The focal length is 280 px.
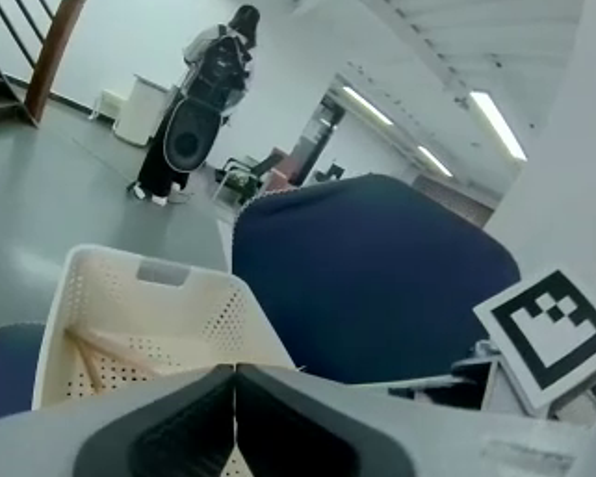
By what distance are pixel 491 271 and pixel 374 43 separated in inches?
155.29

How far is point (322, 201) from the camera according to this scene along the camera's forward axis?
0.431m

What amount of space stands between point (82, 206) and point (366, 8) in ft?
9.714

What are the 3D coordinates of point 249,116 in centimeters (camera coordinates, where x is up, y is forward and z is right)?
(167.8, 358.0, -61.6)

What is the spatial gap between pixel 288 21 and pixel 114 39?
2241 millimetres

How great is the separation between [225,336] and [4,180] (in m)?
1.576

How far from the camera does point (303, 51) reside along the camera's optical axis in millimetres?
3384

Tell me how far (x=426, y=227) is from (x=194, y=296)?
33.9 cm

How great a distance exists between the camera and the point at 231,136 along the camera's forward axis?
3617mm

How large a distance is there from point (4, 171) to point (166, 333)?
1.614 meters

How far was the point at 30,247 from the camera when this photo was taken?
2.707 ft

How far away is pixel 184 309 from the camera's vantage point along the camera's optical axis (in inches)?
14.94

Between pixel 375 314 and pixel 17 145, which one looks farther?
pixel 17 145

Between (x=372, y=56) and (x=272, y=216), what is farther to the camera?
(x=372, y=56)

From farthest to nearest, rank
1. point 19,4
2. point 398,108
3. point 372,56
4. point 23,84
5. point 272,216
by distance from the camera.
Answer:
point 398,108 → point 372,56 → point 23,84 → point 19,4 → point 272,216

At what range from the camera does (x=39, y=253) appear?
2.767ft

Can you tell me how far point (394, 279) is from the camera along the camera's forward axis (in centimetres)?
37.2

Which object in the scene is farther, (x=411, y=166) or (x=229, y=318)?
(x=411, y=166)

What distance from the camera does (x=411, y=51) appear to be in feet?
8.583

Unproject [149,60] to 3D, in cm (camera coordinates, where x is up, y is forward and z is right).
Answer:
(224.0, 277.0, -175.2)

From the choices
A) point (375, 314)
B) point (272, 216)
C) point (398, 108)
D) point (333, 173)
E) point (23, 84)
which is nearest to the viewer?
point (375, 314)

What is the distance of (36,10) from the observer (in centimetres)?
180.1

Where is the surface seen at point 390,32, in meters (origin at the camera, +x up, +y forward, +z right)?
(2.059, 2.474, 1.026)
